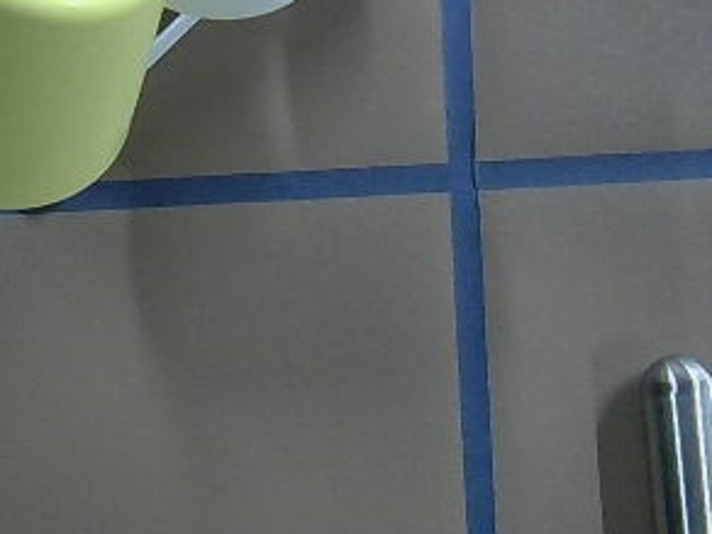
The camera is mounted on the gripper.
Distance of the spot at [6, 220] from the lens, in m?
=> 0.380 m
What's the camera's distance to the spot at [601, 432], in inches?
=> 15.2 in
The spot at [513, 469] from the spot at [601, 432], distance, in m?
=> 0.032 m
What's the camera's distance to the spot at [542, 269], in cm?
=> 38.9 cm
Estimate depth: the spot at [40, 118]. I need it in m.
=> 0.261 m
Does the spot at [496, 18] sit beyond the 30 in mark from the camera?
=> no
